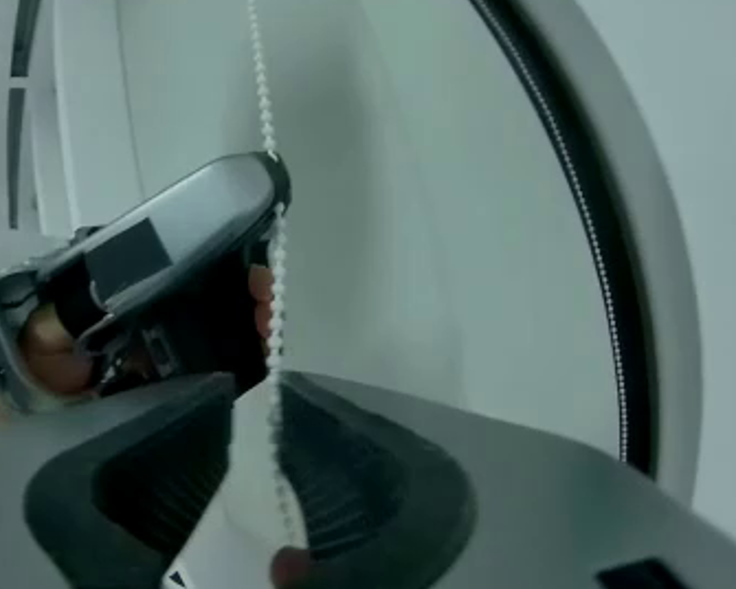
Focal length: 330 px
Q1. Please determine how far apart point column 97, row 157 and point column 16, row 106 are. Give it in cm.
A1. About 183.1 cm apart.

